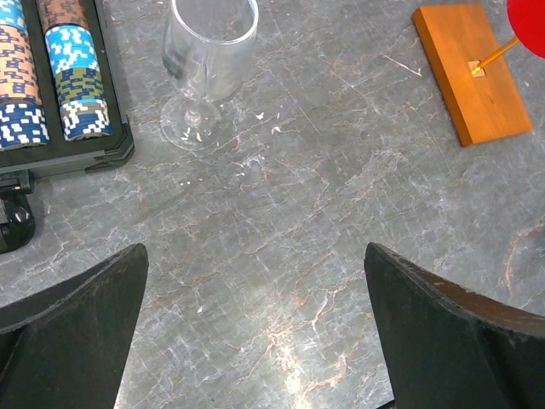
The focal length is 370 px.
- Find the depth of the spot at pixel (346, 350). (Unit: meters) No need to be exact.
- ~0.40 meters.
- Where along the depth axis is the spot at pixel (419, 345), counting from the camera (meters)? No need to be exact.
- ~0.10 meters.
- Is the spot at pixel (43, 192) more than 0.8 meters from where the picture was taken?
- No.
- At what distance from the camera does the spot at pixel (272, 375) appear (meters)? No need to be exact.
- ~0.37 meters.
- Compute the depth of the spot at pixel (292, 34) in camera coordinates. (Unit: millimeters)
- ~475 millimeters.
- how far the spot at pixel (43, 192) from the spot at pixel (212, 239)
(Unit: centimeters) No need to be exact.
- ~17 centimeters.
